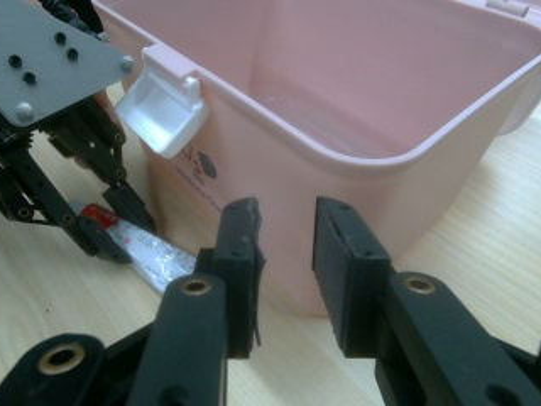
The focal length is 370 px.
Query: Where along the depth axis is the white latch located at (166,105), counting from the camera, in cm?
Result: 16.9
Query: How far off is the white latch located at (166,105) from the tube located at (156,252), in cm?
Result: 9.8
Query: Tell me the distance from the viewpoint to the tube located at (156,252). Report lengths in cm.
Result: 22.6
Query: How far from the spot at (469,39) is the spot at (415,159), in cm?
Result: 14.0
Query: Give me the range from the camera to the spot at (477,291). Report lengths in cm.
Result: 23.5
